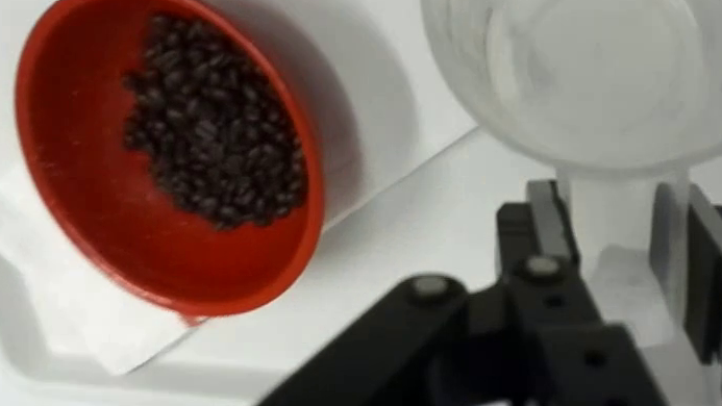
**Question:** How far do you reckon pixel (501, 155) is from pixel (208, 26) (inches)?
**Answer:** 5.9 in.

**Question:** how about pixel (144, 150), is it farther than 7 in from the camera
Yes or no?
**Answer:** Yes.

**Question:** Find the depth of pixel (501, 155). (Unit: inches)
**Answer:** 13.9 in.

